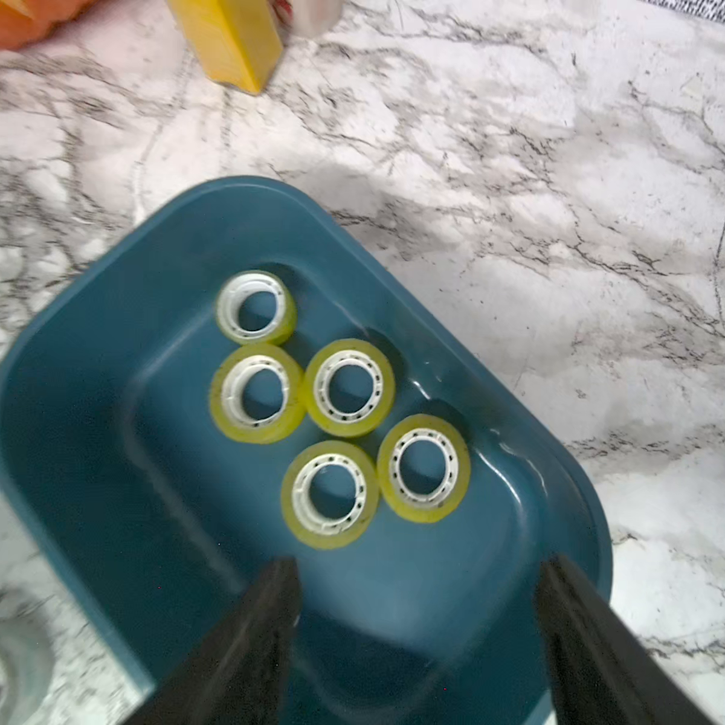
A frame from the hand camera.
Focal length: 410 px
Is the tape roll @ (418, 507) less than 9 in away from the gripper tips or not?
yes
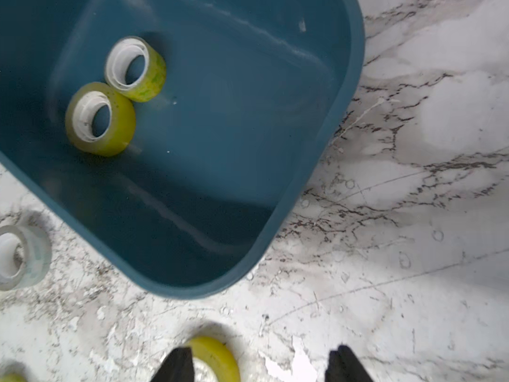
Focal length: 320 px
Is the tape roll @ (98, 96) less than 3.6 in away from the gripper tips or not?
no
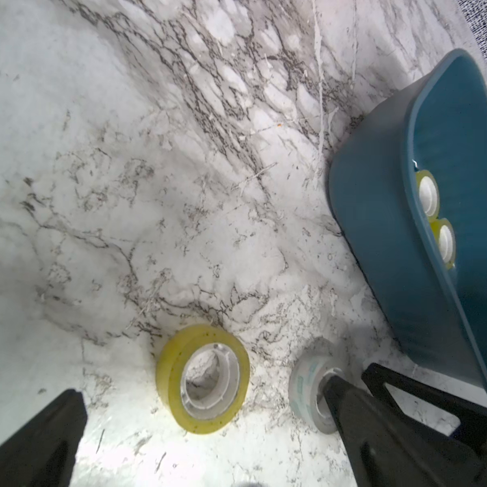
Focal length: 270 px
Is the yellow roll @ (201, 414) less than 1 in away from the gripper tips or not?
no
